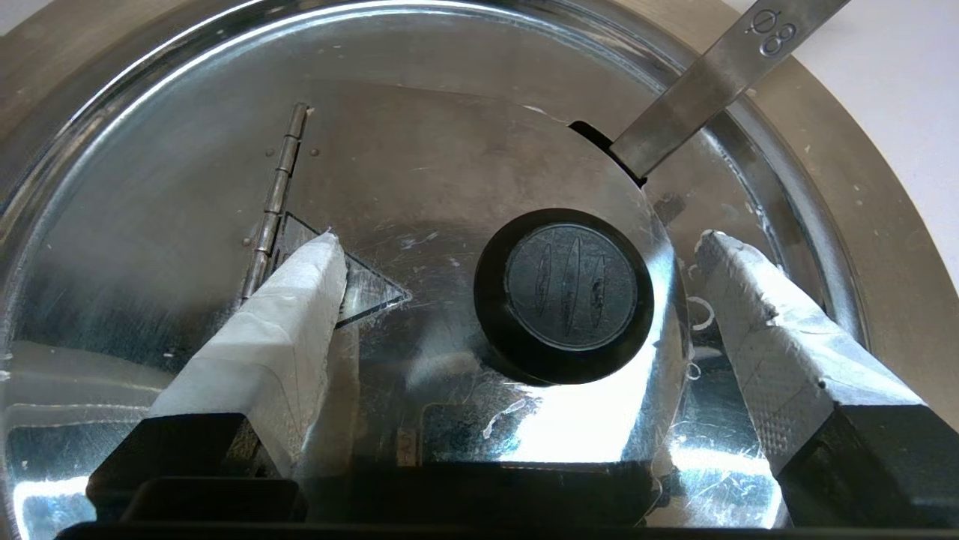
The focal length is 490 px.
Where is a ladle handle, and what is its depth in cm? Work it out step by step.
Location: (712, 71)
Endpoints: (707, 50), (743, 91)
Apparent size = √((743 − 707)² + (91 − 50)²) = 55 px
True size ≈ 1.5 cm
Distance = focal length × true size ÷ apparent size = 490 × 1.5 ÷ 55 = 13.4 cm
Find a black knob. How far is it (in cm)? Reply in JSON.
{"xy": [569, 288], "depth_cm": 10.9}
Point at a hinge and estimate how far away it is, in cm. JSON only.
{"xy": [278, 184], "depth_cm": 11.1}
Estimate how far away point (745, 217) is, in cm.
15.1
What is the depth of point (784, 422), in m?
0.073
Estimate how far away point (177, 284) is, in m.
0.102
